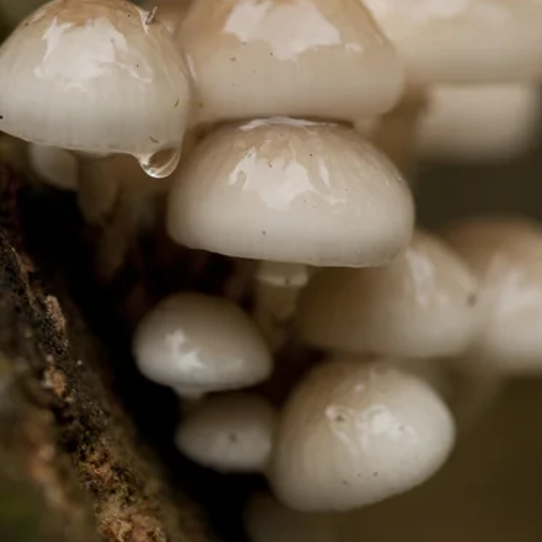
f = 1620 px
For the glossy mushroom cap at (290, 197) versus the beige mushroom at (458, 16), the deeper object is the beige mushroom.
